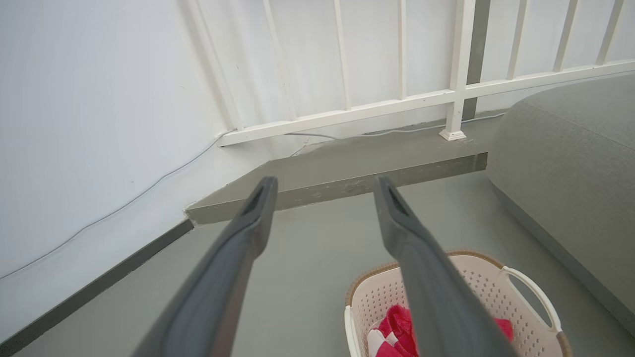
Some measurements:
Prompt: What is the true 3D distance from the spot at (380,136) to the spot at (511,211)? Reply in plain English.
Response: The spot at (380,136) and the spot at (511,211) sit about 55.5cm from each other.

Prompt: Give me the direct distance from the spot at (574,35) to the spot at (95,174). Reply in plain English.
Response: In the real scene, the spot at (574,35) and the spot at (95,174) are separated by 159.2cm, point to point.

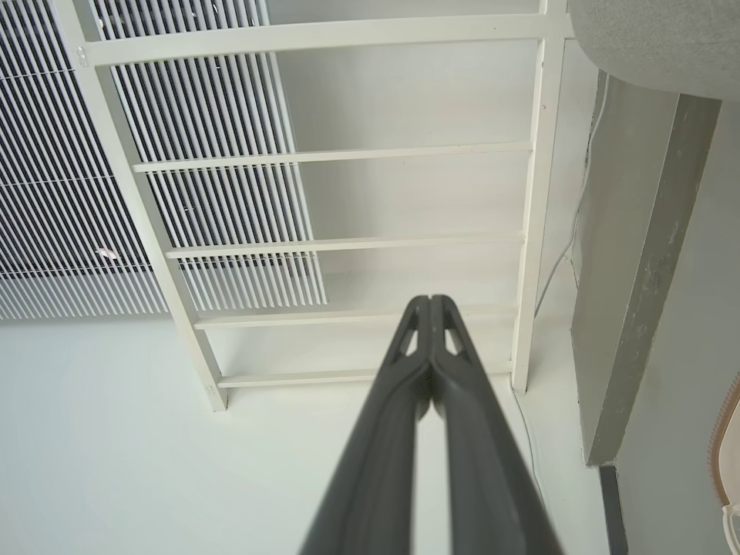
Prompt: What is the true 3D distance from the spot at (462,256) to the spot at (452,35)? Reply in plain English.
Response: The spot at (462,256) and the spot at (452,35) sit about 58.4cm from each other.

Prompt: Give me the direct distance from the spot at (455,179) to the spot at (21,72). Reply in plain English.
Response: In the real scene, the spot at (455,179) and the spot at (21,72) are separated by 101.2cm, point to point.

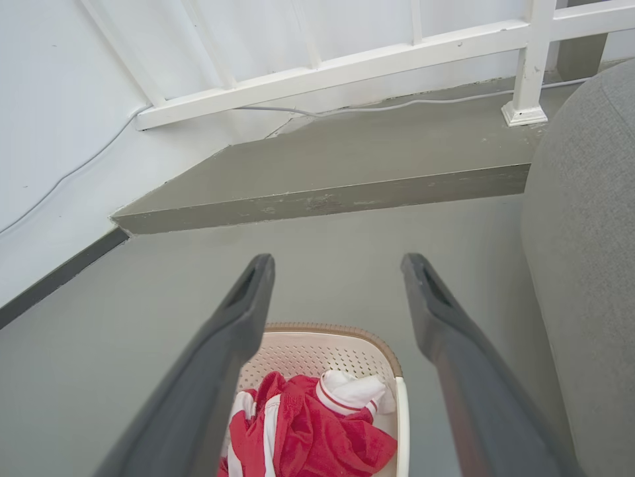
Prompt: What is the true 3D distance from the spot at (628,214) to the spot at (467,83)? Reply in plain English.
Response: The spot at (628,214) and the spot at (467,83) sit about 70.8cm from each other.

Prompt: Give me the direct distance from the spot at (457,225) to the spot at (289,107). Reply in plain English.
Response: In the real scene, the spot at (457,225) and the spot at (289,107) are separated by 57.0cm, point to point.

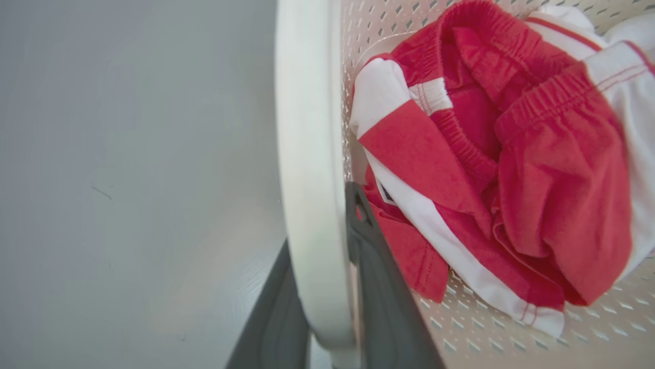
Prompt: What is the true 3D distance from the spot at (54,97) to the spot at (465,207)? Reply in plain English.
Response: The spot at (54,97) and the spot at (465,207) sit about 31.8cm from each other.

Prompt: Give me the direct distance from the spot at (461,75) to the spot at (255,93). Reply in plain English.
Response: In the real scene, the spot at (461,75) and the spot at (255,93) are separated by 14.9cm, point to point.

